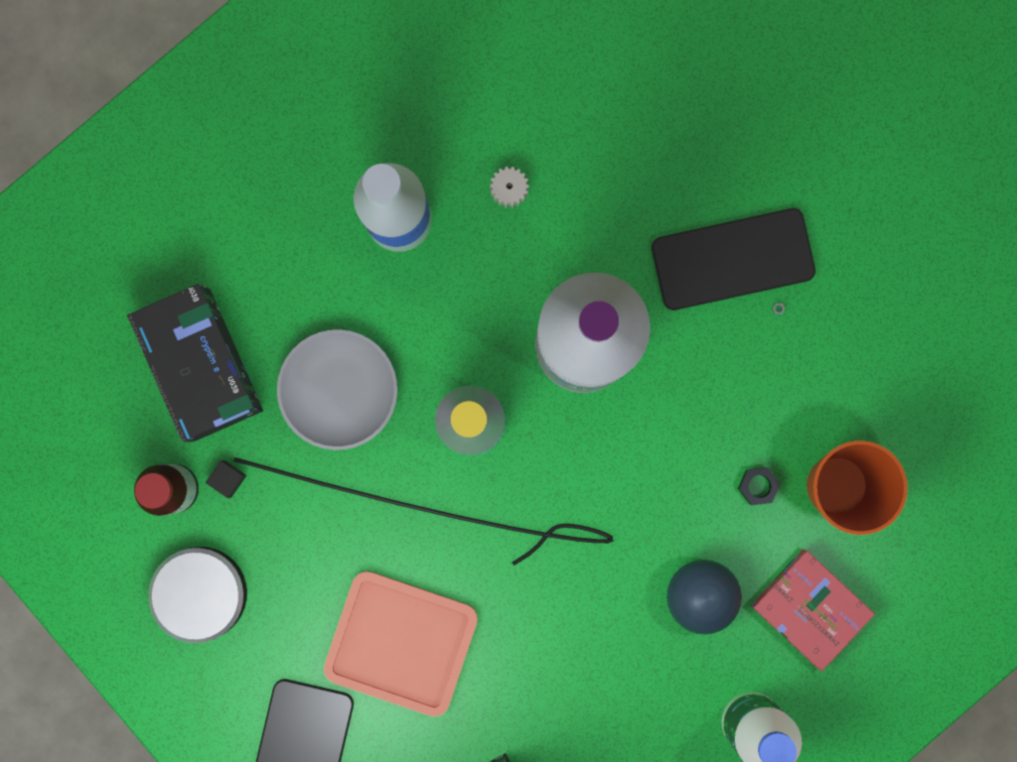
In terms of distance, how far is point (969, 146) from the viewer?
5.617ft

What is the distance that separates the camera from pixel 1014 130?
171.2 centimetres

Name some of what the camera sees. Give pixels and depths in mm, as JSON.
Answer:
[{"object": "phone", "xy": [733, 259], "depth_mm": 1700}, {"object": "can", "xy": [198, 594], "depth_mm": 1663}]

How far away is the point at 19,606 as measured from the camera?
2593 mm

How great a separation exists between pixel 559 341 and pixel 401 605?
0.367 metres

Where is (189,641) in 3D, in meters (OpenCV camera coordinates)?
(-0.285, 0.233, 1.664)

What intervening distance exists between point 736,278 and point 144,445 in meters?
0.562

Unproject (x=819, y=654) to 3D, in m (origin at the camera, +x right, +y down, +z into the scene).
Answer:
(0.278, 0.245, 1.666)

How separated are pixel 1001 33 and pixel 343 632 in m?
0.816

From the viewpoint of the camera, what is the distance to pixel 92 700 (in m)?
2.588

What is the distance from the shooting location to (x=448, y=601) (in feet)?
5.531

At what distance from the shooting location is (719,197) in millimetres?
1711

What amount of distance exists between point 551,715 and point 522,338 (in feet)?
1.130

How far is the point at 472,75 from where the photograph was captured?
1.716 meters

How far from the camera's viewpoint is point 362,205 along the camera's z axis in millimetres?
1553
